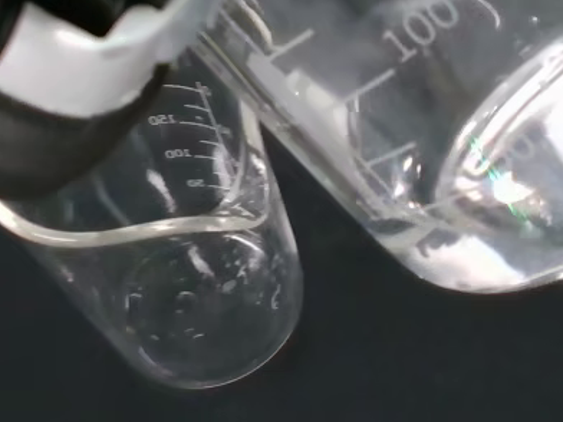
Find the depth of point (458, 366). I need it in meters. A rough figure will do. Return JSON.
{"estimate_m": 0.27}
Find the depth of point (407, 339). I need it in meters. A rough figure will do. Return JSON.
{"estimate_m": 0.27}
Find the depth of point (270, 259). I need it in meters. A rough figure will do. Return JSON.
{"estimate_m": 0.29}
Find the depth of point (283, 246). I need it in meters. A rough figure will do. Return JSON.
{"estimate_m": 0.29}
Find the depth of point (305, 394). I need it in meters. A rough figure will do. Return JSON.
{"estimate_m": 0.27}
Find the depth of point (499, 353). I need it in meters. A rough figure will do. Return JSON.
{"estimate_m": 0.27}
